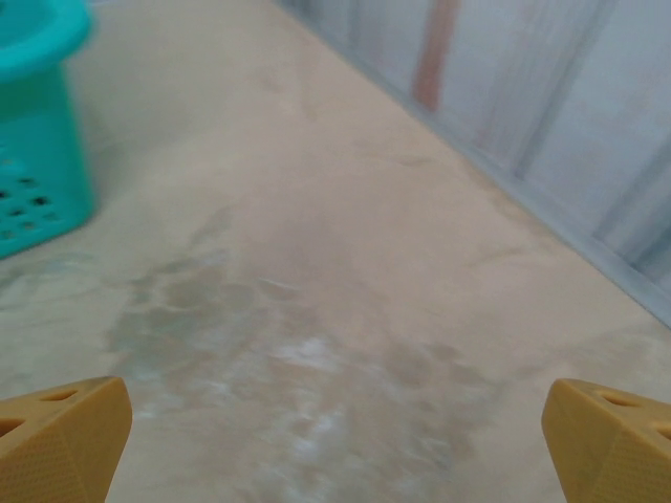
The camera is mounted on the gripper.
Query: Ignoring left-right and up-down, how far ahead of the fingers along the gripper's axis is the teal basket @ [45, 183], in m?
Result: 0.105 m
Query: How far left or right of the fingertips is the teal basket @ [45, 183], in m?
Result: Left by 0.130 m
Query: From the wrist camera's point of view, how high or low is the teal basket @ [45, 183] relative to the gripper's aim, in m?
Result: Up by 0.017 m
